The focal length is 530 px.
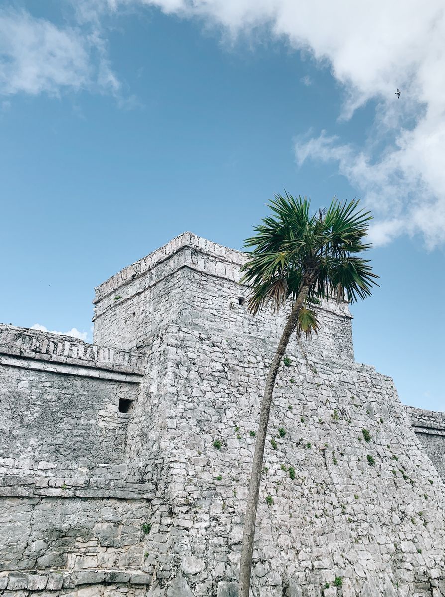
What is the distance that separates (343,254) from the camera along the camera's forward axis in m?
10.5

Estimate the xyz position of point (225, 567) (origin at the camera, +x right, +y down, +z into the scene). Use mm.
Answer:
(54, 4516, 8953)

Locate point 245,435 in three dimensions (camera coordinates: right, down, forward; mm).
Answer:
(474, 2808, 10922)

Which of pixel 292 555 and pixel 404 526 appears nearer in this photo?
pixel 292 555

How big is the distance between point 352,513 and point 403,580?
1.62 metres

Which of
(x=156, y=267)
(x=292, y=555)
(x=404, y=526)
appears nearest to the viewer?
(x=292, y=555)

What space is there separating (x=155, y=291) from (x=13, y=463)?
565 cm

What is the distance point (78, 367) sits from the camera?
437 inches

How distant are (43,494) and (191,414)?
3114 mm

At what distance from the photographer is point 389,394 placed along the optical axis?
48.3ft

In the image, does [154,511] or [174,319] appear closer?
[154,511]

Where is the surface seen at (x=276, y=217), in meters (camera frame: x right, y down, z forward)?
(1.02, -1.56, 10.20)

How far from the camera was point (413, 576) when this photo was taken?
11125 millimetres

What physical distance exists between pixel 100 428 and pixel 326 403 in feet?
17.8

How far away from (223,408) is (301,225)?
406 centimetres

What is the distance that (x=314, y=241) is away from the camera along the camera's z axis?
10.1 m

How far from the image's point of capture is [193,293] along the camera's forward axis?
13.0 metres

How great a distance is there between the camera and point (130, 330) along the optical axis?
1417 centimetres

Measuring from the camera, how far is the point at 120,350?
1174cm

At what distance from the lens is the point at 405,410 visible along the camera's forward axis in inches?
611

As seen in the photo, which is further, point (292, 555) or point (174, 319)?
point (174, 319)

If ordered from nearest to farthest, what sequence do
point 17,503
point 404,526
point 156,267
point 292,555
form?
point 17,503 → point 292,555 → point 404,526 → point 156,267

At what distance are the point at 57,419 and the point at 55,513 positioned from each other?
2237mm
